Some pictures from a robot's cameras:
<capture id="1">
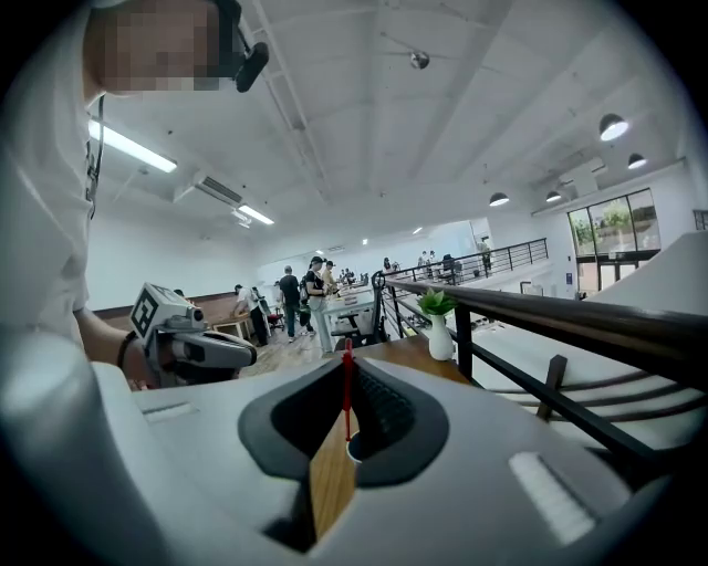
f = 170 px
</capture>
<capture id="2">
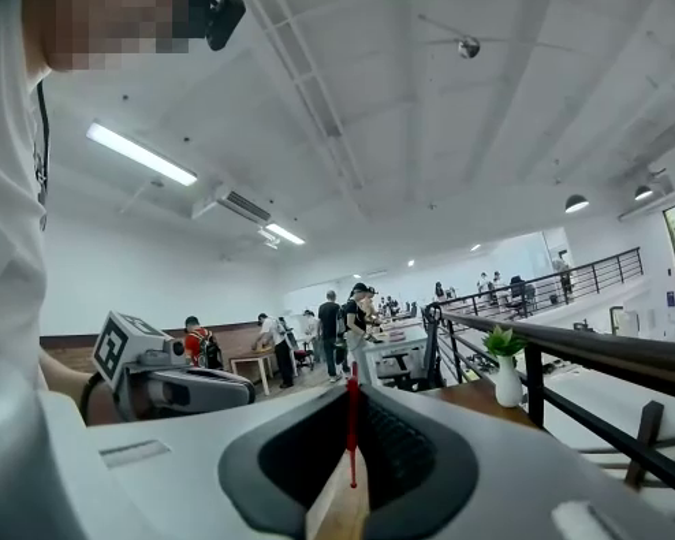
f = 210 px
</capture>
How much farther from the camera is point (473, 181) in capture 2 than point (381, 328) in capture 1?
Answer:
240 cm
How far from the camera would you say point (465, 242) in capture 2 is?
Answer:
422 cm
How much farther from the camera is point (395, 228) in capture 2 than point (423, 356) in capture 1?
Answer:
406 cm
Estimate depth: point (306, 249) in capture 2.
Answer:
544 cm
